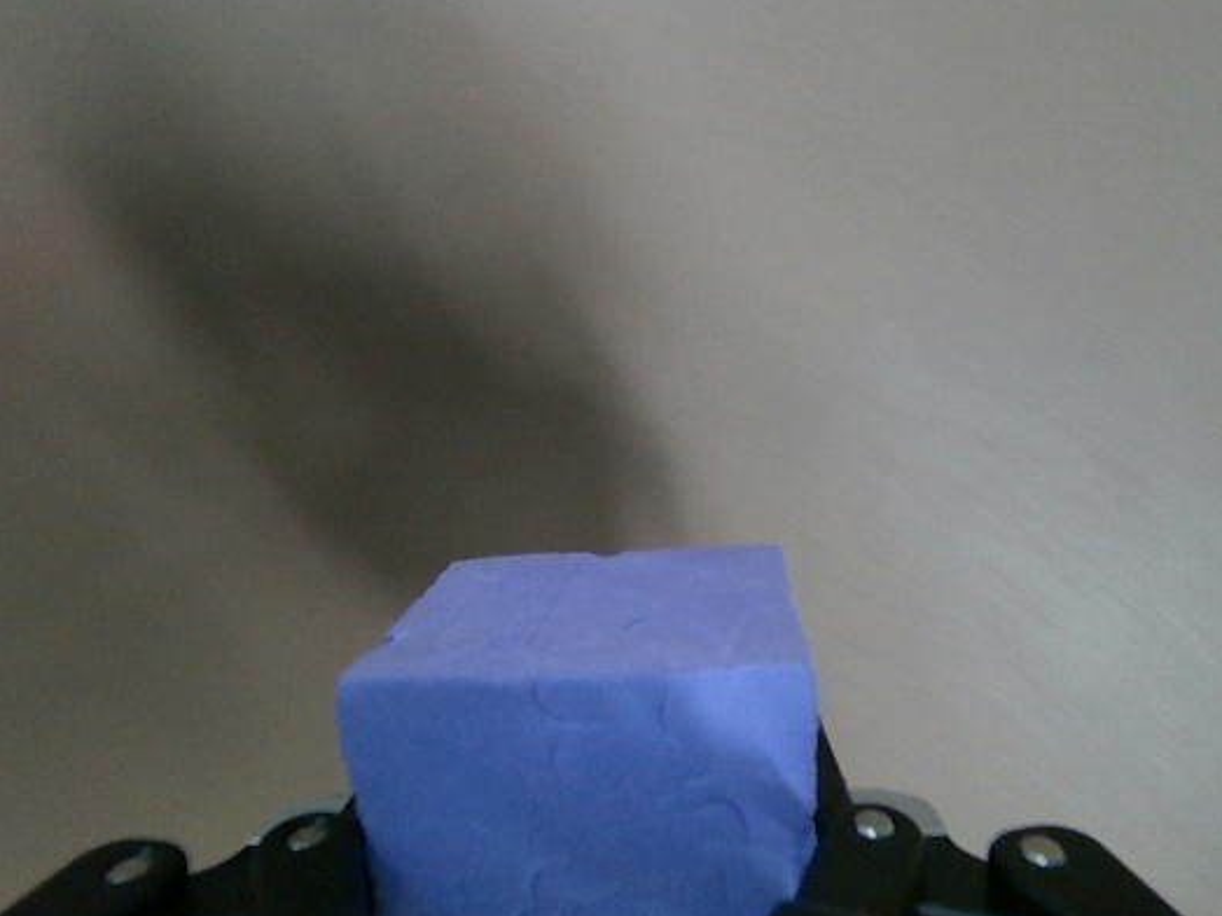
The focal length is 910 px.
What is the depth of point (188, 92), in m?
0.245
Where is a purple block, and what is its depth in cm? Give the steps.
Position in the image: (580, 730)
Endpoints: (344, 754), (814, 754)
Span in the image = 814 − 344 = 470 px
Physical span ≈ 5.7 cm
Distance from the camera = focal length × physical span ÷ span in the image = 910 × 5.7 ÷ 470 = 11.0 cm
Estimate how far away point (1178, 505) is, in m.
0.237
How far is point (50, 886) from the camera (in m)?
0.102
